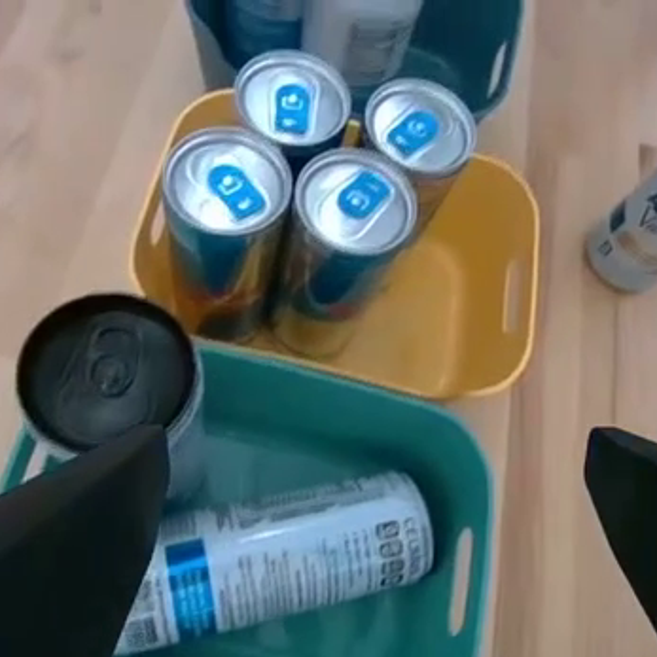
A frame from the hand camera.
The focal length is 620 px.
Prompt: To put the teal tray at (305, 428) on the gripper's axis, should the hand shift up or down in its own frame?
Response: Down

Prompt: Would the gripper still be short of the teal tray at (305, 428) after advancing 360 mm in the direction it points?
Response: No

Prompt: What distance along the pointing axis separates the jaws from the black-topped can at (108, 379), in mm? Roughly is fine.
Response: 78 mm

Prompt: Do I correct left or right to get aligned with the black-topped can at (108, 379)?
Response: Left

